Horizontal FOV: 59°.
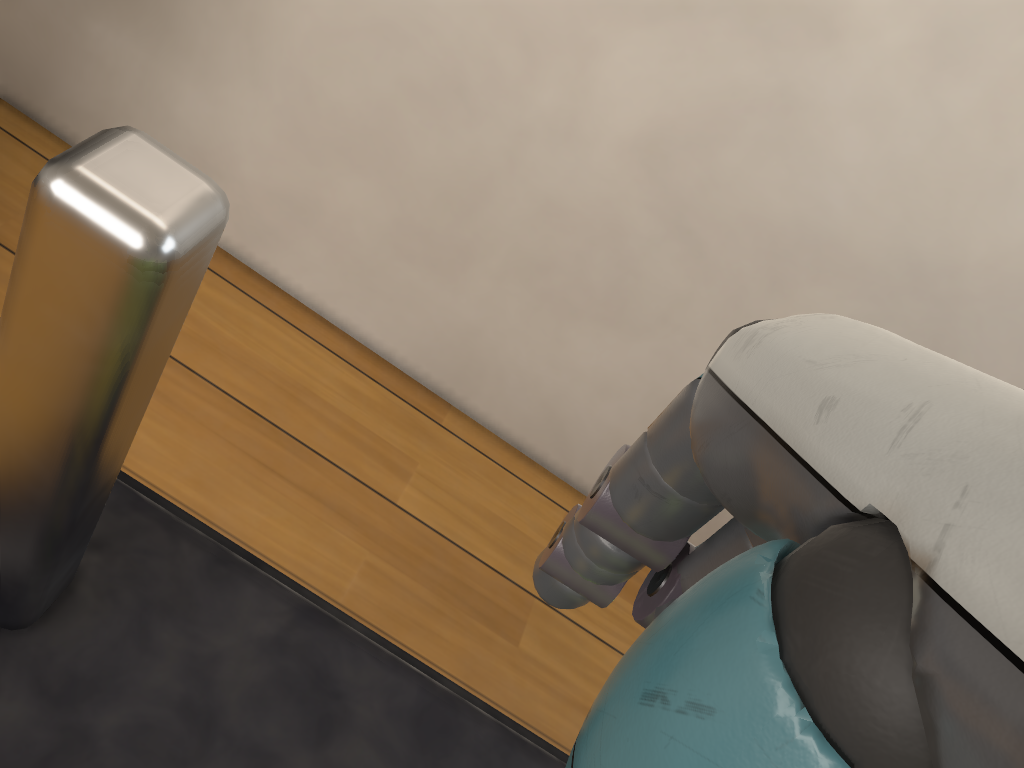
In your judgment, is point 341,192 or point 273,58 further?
point 341,192

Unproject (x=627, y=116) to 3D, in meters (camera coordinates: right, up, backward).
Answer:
(0.183, 0.425, -1.440)

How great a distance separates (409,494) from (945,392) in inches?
63.84

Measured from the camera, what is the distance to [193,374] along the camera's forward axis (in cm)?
160.6

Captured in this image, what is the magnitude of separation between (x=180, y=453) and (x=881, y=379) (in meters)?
1.510

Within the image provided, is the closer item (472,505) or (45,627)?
(45,627)

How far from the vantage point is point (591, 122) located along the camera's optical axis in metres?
1.463

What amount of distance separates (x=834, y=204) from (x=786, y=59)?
24.2 cm

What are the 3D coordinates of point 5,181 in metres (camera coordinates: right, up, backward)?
(-0.924, 0.369, -1.654)

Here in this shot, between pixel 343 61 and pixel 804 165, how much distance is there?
77.4cm

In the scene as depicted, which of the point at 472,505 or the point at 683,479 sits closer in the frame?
the point at 683,479

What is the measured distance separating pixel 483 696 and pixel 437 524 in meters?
0.325

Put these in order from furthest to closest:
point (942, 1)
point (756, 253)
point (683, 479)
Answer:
point (756, 253) > point (942, 1) > point (683, 479)

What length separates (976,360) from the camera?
1510mm

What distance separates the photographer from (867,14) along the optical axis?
4.137 ft

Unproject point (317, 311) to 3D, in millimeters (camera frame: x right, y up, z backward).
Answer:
(-398, 149, -1857)

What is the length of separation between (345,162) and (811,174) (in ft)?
2.632

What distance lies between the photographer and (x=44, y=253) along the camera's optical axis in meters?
0.283

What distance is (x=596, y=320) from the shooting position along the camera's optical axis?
1.677 m

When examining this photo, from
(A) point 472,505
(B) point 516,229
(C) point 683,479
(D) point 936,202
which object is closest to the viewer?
(C) point 683,479

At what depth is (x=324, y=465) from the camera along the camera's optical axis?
5.353 ft

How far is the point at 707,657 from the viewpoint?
9.6 centimetres

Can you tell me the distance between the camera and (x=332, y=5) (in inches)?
58.02
